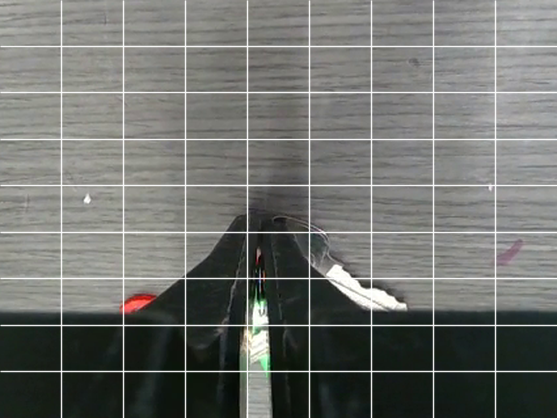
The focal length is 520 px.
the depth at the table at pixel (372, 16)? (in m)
0.125
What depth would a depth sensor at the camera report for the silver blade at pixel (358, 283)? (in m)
0.157
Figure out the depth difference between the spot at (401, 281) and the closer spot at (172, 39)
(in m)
0.026
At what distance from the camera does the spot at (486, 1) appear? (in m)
0.121
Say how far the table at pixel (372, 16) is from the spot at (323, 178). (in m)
0.045
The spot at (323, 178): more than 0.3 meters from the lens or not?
No
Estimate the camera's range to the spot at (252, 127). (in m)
0.139
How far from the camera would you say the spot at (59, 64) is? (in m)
0.136
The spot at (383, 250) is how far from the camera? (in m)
0.153
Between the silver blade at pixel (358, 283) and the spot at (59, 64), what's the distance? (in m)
0.106
